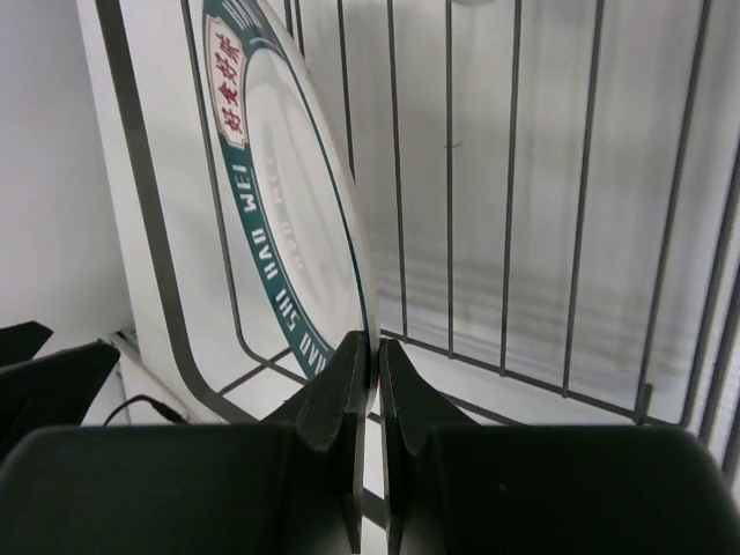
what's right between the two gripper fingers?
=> the edge of a plate
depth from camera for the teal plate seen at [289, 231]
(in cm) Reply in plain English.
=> Approximately 18.8 centimeters.
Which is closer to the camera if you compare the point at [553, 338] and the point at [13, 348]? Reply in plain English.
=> That's the point at [553, 338].
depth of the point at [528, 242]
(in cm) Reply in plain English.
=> That's 21.7 centimeters.
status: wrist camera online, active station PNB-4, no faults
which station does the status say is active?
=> the active station is PNB-4.
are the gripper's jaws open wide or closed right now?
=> closed or nearly closed
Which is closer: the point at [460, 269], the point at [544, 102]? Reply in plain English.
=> I'd say the point at [544, 102].
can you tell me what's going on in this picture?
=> a dark gripper is holding the rim of a white plate with a green lettered border, next to a wire rack.
